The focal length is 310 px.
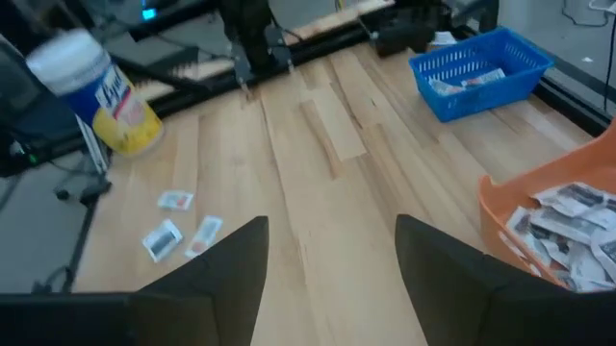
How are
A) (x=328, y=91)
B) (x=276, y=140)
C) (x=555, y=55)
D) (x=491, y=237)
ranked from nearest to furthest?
(x=491, y=237) → (x=276, y=140) → (x=328, y=91) → (x=555, y=55)

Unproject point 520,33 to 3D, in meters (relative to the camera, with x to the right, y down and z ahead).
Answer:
(1.333, -0.881, 1.908)

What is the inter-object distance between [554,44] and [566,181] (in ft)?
6.461

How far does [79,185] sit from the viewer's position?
61.4cm

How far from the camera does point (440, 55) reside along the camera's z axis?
1.583ft

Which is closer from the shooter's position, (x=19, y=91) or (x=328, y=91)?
(x=328, y=91)

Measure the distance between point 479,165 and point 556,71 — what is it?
5.654ft

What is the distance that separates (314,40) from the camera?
27.05 inches

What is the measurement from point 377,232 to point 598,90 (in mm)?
1753

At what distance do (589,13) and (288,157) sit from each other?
2375 mm

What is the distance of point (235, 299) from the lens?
6.8cm

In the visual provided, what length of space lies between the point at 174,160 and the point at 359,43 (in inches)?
17.63

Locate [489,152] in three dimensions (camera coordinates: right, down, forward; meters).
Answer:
(0.240, -0.030, 0.403)

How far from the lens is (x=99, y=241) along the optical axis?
1.614 feet

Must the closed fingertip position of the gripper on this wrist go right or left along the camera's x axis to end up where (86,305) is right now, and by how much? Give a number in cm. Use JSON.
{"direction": "left", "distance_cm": 3.5}

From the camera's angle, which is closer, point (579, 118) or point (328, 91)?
point (579, 118)

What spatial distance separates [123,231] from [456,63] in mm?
594

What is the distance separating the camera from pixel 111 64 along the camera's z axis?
53.1cm

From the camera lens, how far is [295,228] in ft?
1.342

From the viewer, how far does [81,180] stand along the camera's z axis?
24.60 inches

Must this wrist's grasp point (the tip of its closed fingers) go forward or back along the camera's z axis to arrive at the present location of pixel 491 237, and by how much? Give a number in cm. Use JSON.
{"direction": "forward", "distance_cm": 19.1}

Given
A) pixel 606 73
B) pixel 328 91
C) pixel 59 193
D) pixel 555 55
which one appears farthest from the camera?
pixel 59 193

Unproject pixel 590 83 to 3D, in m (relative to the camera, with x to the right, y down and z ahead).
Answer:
(1.387, -0.448, 1.499)

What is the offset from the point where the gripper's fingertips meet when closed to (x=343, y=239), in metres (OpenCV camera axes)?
(0.036, 0.060, 0.270)

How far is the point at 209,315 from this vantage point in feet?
0.180

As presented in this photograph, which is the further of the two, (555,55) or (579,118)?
(555,55)

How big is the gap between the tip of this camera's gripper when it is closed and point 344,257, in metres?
0.269
